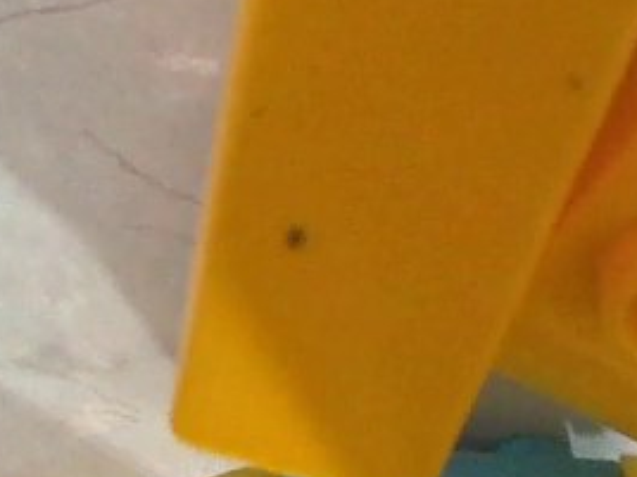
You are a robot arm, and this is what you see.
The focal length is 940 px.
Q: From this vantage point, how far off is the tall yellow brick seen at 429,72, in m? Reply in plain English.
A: The tall yellow brick seen at 429,72 lies at roughly 0.037 m from the camera.
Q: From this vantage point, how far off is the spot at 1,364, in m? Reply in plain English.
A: The spot at 1,364 lies at roughly 0.105 m from the camera.
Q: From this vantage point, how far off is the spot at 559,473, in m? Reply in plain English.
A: The spot at 559,473 lies at roughly 0.085 m from the camera.
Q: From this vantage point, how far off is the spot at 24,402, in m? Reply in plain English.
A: The spot at 24,402 lies at roughly 0.108 m from the camera.
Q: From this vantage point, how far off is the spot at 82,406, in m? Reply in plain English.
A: The spot at 82,406 lies at roughly 0.106 m from the camera.
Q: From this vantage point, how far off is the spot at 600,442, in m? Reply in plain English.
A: The spot at 600,442 lies at roughly 0.092 m from the camera.
